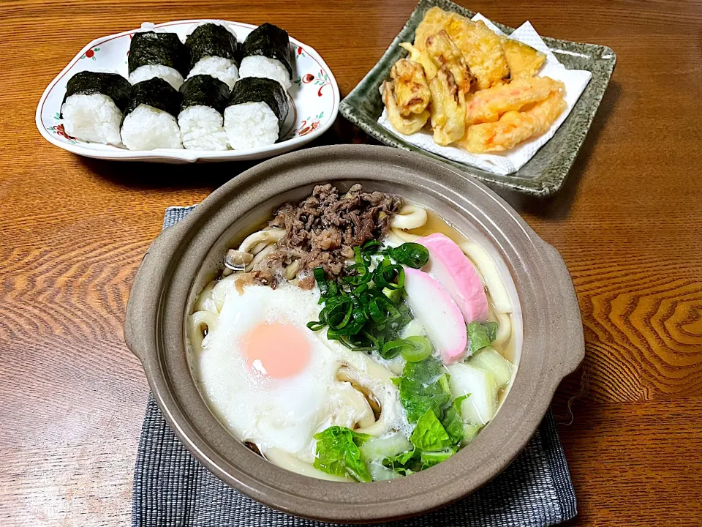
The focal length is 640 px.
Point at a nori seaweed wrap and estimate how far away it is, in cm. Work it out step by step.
Pixel: (100, 86)
Endpoints: (68, 82), (130, 90)
Apparent span = sqrt((130 - 68)^2 + (90 - 82)^2) = 63 px
Physical span: about 4.9 cm
Distance = focal length * physical span / apparent span = 640 * 4.9 / 63 = 49.8 cm
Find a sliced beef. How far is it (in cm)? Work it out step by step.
Pixel: (325, 233)
Endpoints: (237, 282), (398, 196)
Apparent span = sqrt((398 - 237)^2 + (282 - 196)^2) = 183 px
Physical span: about 11.2 cm
Distance = focal length * physical span / apparent span = 640 * 11.2 / 183 = 39.2 cm
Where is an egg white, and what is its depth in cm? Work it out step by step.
Pixel: (294, 394)
Endpoints: (209, 332), (386, 432)
Apparent span = sqrt((386 - 209)^2 + (432 - 332)^2) = 203 px
Physical span: about 11.4 cm
Distance = focal length * physical span / apparent span = 640 * 11.4 / 203 = 35.9 cm
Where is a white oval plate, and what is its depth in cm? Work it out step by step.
Pixel: (112, 58)
Endpoints: (40, 100), (338, 100)
Apparent span = 338 - 40 = 298 px
Physical span: about 24.4 cm
Distance = focal length * physical span / apparent span = 640 * 24.4 / 298 = 52.4 cm
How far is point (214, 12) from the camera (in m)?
0.605
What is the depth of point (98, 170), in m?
0.490
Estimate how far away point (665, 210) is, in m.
0.497
